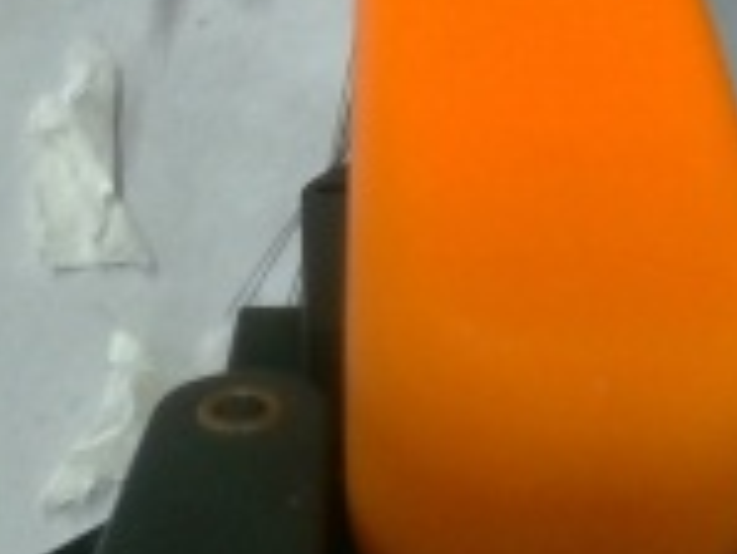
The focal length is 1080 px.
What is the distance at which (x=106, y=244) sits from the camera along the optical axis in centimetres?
19.5

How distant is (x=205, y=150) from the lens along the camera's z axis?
0.204 metres

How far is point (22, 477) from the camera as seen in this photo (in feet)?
0.601

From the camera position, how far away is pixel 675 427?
6.3 centimetres

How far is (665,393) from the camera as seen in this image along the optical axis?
2.48 inches

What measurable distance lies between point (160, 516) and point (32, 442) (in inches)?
4.84

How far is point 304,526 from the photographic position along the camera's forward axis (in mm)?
69

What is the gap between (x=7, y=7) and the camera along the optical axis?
0.207 metres

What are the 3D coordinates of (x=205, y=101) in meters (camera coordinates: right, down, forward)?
(-0.031, -0.033, 0.207)

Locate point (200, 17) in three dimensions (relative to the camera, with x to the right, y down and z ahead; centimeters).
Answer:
(-3.2, -5.0, 21.2)

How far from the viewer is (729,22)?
8.92 inches

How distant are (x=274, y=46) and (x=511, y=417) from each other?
0.527 ft

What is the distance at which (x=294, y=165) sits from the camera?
0.674 ft

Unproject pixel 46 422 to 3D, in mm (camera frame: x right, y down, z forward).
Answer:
(-56, 25, 186)

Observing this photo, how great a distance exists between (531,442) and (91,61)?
0.163 m
